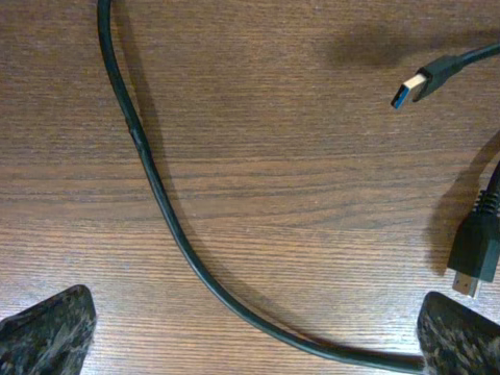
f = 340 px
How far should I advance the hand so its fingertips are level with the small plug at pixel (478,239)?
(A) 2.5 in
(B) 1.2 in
(A) 2.5 in
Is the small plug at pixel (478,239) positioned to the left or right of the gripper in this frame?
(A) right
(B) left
(A) right
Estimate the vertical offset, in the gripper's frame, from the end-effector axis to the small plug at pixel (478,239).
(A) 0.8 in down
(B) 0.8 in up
(A) 0.8 in down
